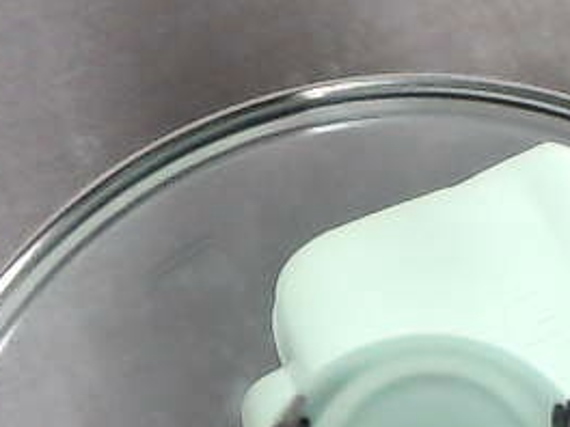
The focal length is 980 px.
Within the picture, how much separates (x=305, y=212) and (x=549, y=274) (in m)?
0.110

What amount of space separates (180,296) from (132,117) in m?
0.095

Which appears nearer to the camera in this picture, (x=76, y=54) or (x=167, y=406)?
(x=167, y=406)

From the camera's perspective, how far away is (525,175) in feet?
1.147

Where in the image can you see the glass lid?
(113, 335)

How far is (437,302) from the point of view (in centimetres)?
33.5

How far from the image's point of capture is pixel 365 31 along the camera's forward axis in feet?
1.568

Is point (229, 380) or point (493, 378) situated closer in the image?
point (493, 378)

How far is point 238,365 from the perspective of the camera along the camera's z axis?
1.369ft

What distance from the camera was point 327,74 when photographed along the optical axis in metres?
0.471

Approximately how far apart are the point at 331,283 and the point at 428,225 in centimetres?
4.0

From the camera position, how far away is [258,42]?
482 millimetres

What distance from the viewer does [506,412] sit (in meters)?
0.107

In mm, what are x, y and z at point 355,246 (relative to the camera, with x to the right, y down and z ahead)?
(24, 12, 344)

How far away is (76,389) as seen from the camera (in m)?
0.419

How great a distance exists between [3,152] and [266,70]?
0.125m

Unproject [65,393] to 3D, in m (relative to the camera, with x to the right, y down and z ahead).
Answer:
(-0.088, 0.074, 0.420)

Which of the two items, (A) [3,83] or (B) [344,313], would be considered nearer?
(B) [344,313]
